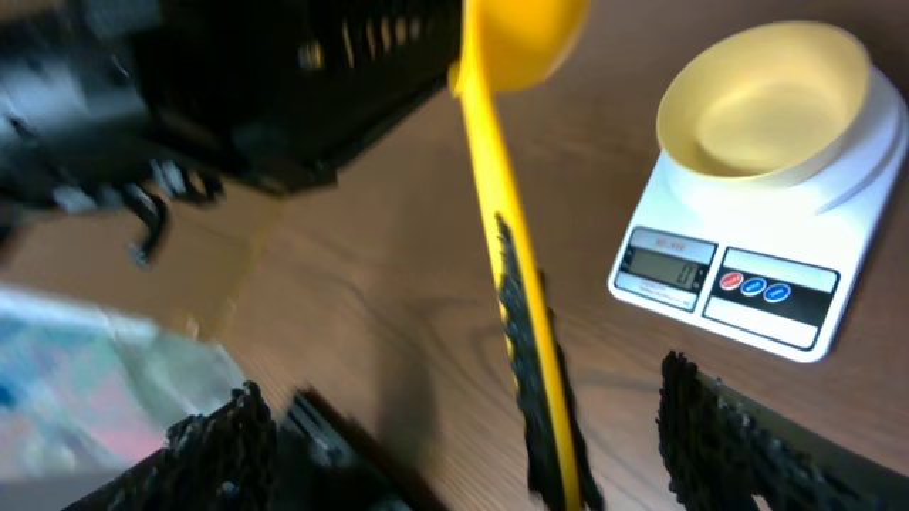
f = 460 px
What advance is still needed to bring the fingertips level with the white scale at (740, 260)? Use centimetres. Just the number.
=> 22.6
What advance is still needed to bring the fingertips level with the yellow scoop at (519, 40)? Use centimetres. Just the number.
=> 3.8
For alignment with the yellow scoop at (519, 40), is a left correction of the hand required? Yes or no?
=> No.
gripper to the white scale at (740, 260): go left or go right?
=> right
